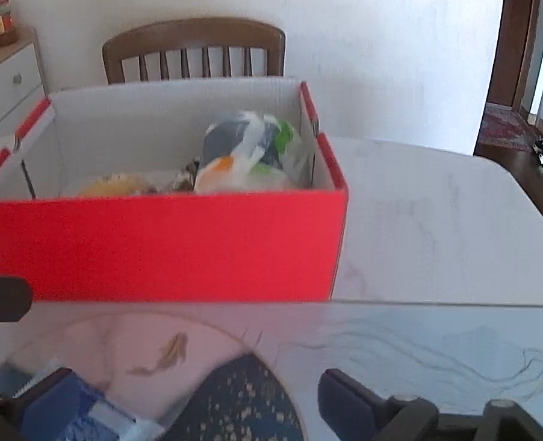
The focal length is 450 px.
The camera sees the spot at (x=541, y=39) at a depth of 232.6 cm.
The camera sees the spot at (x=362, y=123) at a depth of 124.1 cm.
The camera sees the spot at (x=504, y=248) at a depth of 41.9 cm.
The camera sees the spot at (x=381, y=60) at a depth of 112.7 cm.
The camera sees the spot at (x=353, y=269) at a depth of 38.4 cm.
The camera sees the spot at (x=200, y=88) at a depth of 44.2 cm.
